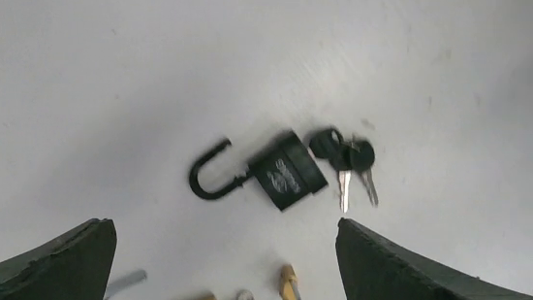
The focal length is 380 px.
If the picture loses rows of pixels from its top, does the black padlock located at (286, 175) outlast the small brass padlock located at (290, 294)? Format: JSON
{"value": "no"}
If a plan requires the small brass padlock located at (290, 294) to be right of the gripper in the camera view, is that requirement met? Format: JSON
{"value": "yes"}
